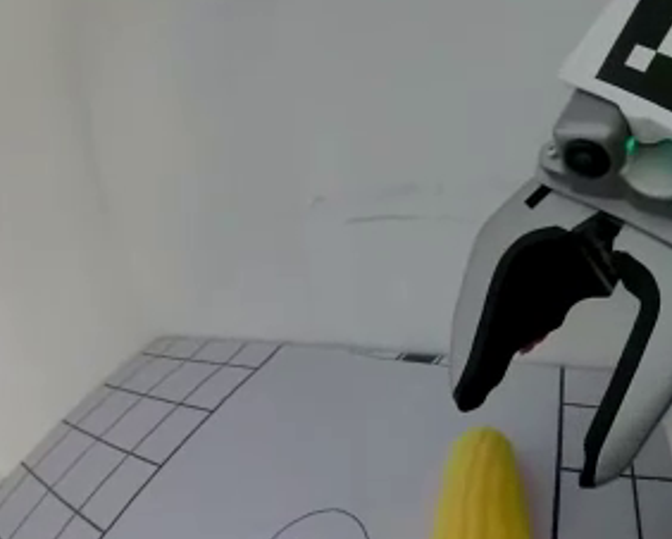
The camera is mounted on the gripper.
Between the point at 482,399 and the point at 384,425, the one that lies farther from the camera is the point at 384,425.
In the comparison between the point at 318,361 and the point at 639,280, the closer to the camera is the point at 639,280.
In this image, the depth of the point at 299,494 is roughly twenty-one centimetres.
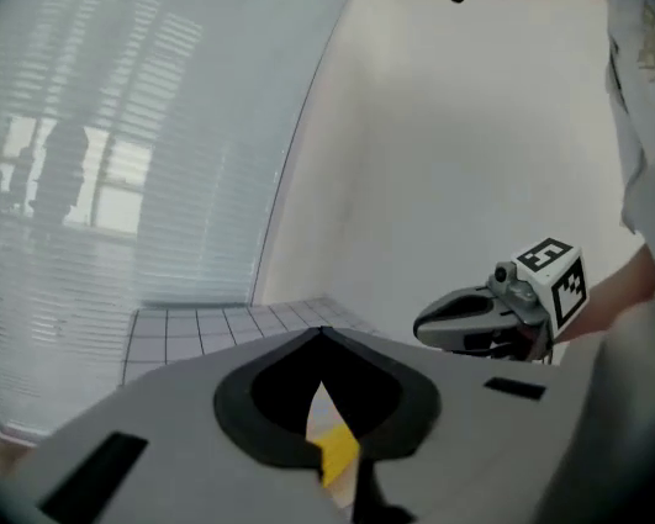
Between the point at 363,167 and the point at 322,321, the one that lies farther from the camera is the point at 363,167.
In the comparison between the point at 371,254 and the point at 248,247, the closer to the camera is the point at 248,247.
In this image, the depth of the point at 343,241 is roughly sixty-eight centimetres.
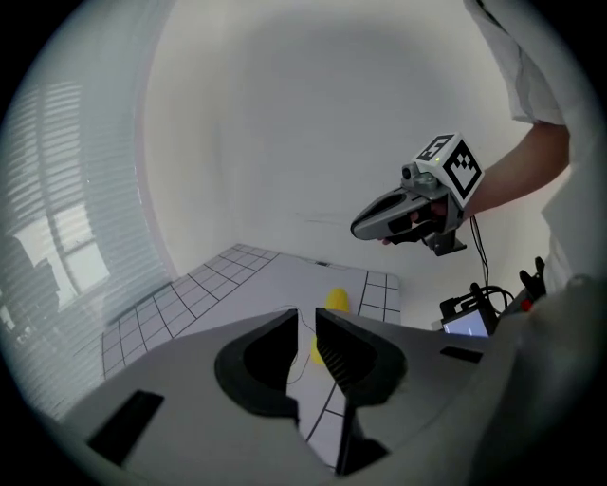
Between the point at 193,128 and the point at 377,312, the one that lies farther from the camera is the point at 193,128.
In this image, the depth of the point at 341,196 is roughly thirty-four centimetres.
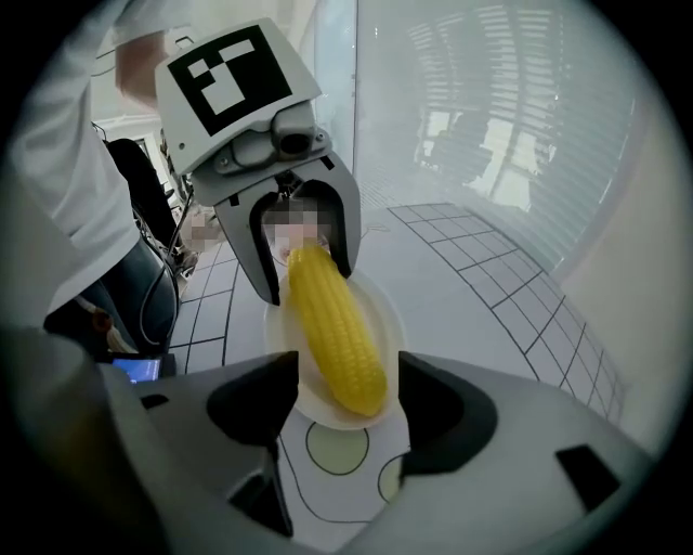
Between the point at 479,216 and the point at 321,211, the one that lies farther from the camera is the point at 479,216.
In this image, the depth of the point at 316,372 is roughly twelve centimetres.
